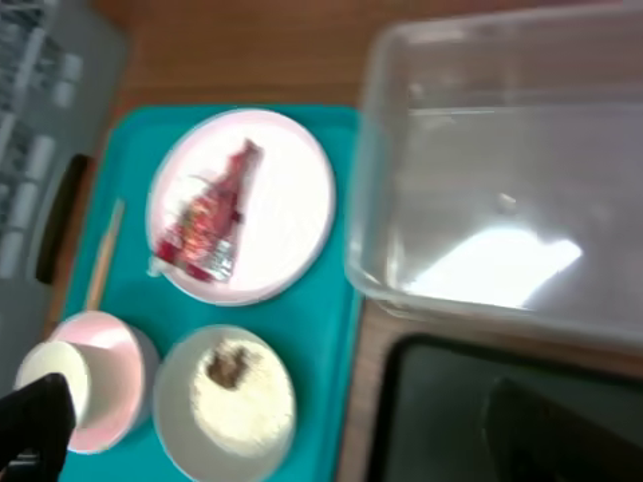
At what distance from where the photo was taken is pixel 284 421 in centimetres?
34.7

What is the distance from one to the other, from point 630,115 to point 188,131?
1.261 ft

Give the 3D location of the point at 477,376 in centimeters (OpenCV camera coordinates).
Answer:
(11.3, 10.0, 33.2)

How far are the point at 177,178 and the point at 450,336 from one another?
289 mm

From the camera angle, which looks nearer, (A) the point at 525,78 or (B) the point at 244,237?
(A) the point at 525,78

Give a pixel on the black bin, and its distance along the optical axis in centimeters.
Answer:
[441, 414], 33.3 centimeters

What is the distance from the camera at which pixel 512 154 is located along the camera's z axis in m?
0.357

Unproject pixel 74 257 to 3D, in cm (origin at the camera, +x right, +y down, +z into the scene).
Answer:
(-27.7, 1.9, 46.1)

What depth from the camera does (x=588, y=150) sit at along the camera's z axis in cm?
34.3

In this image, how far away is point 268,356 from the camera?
0.360m

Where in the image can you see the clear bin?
[521,174]

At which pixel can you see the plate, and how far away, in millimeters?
[295,201], 388 millimeters

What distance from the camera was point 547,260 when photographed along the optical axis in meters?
0.334

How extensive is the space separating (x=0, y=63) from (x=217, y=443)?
51.4 centimetres

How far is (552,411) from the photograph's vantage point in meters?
0.079

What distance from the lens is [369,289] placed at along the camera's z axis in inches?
10.49

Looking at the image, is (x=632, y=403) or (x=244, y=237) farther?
(x=244, y=237)

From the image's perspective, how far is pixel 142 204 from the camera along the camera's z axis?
1.467 ft

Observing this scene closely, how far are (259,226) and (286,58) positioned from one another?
18.1 centimetres

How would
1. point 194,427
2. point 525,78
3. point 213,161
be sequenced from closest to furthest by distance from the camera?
point 525,78
point 194,427
point 213,161
